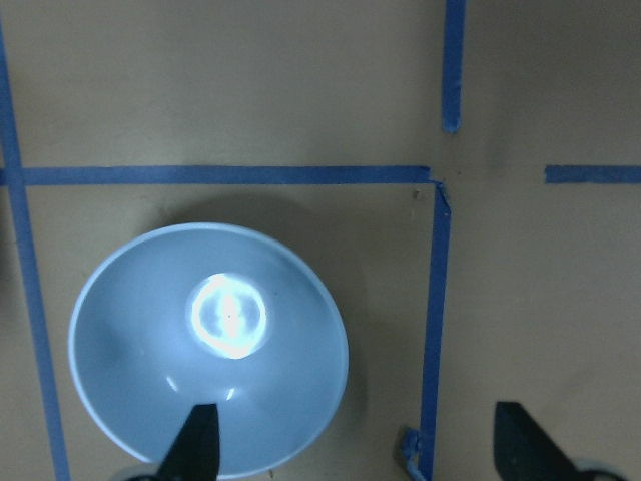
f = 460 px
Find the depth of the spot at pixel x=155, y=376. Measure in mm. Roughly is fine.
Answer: 264 mm
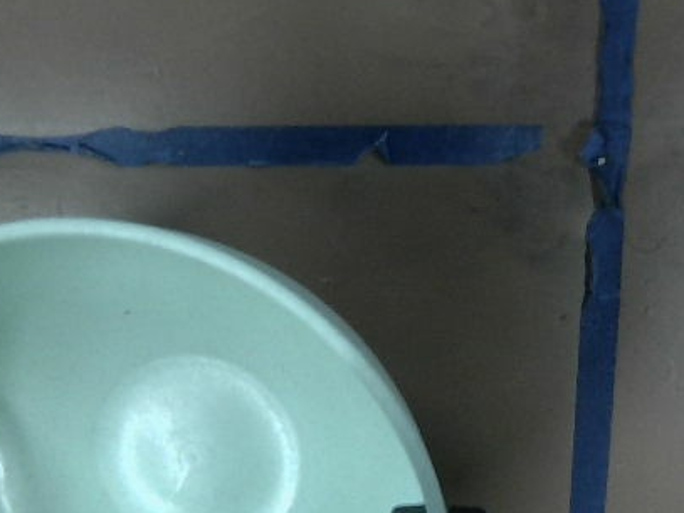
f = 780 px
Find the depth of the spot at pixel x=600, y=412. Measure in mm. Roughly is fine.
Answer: 205 mm
